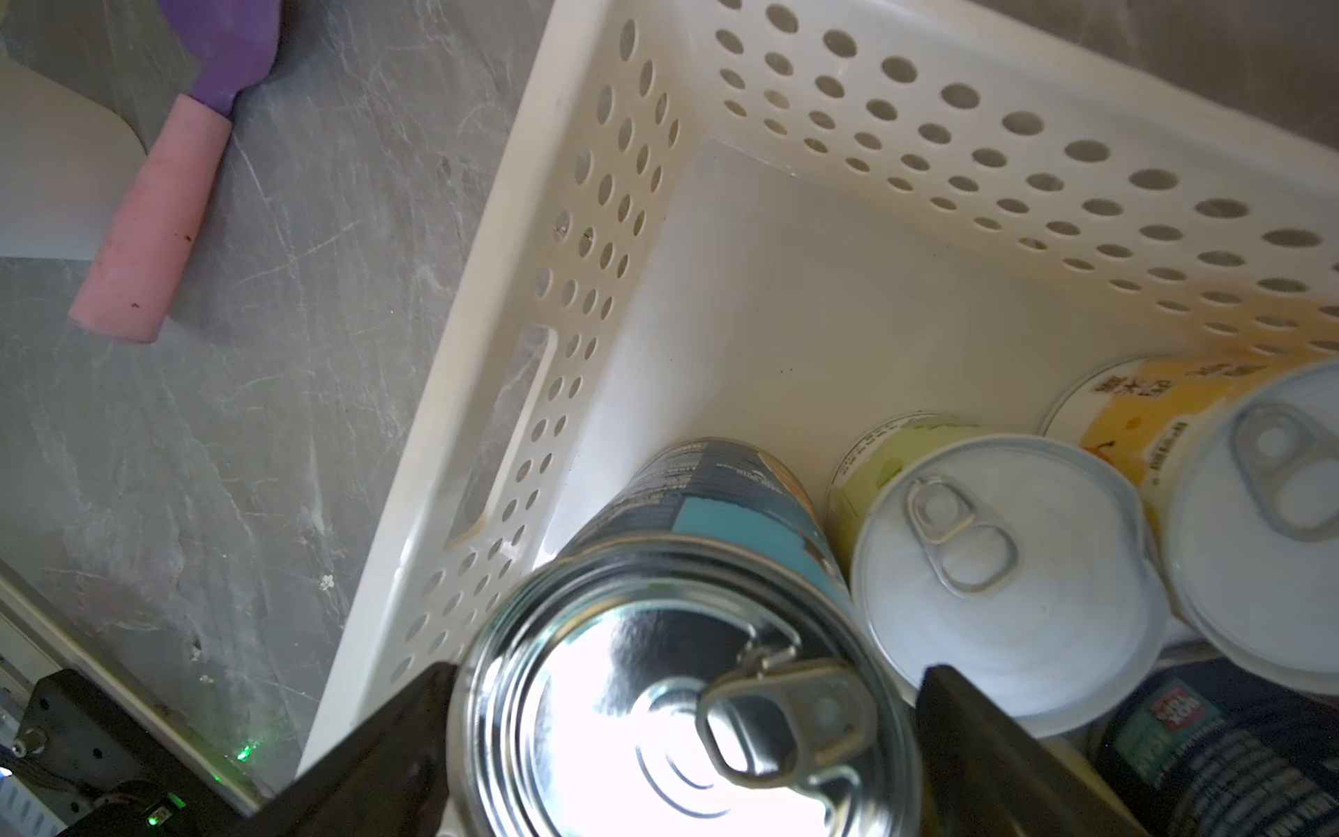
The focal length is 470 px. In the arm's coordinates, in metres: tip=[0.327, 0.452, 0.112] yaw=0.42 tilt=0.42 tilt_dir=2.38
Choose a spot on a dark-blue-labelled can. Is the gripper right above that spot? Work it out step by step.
Dark-blue-labelled can: pixel (665, 697)
Where the gripper would land: (684, 689)
Gap right in the image ≈ 0.000 m
Gap up in the image ≈ 0.011 m
Image right, in the arm's axes = (cos(yaw), sin(yaw)) = (cos(0.42), sin(0.42)) = (0.913, 0.408)
Image up, in the arm's axes = (-sin(yaw), cos(yaw)) = (-0.408, 0.913)
Move = gap right · image right + gap up · image up = 0.000 · (0.913, 0.408) + 0.011 · (-0.408, 0.913) = (-0.004, 0.010) m
New position = tip + move = (0.327, 0.452) + (-0.004, 0.010) = (0.323, 0.462) m
Length of the move = √((-0.004)² + 0.010²) = 0.011 m
Lined up (within 0.02 m)? 0.011 < 0.02, so yes
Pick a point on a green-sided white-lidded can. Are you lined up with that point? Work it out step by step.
Green-sided white-lidded can: pixel (1006, 579)
Where the gripper would land: (684, 689)
Gap right in the image ≈ 0.079 m
Gap up in the image ≈ 0.011 m
Image right, in the arm's axes = (cos(yaw), sin(yaw)) = (cos(0.42), sin(0.42)) = (0.913, 0.408)
Image up, in the arm's axes = (-sin(yaw), cos(yaw)) = (-0.408, 0.913)
Move = gap right · image right + gap up · image up = 0.079 · (0.913, 0.408) + 0.011 · (-0.408, 0.913) = (0.068, 0.042) m
New position = tip + move = (0.327, 0.452) + (0.068, 0.042) = (0.395, 0.494) m
Length of the move = √(0.068² + 0.042²) = 0.080 m
Lined up (within 0.02 m)? 0.080 ≥ 0.02, so no
